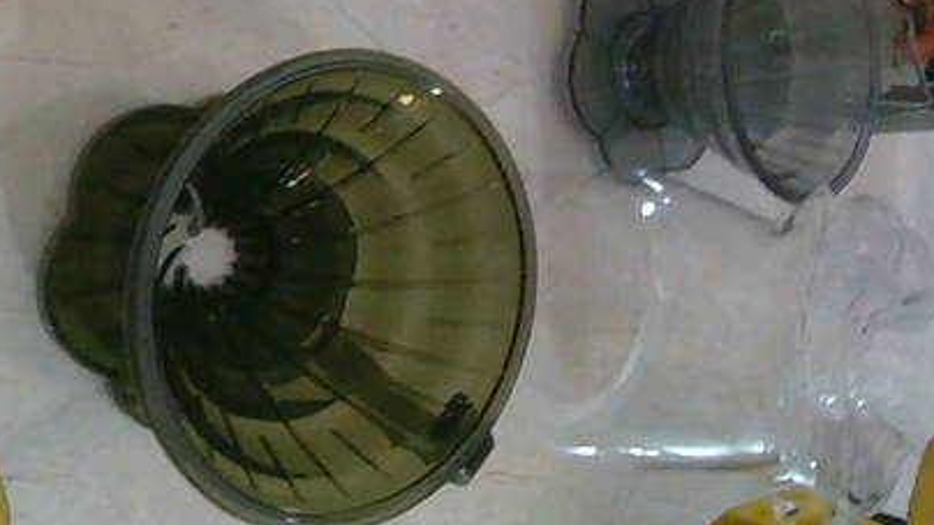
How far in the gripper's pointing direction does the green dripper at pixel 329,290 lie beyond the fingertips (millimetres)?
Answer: 143 mm
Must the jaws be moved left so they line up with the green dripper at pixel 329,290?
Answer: yes
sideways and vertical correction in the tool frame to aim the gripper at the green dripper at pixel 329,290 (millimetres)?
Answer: left by 34 mm / down by 77 mm
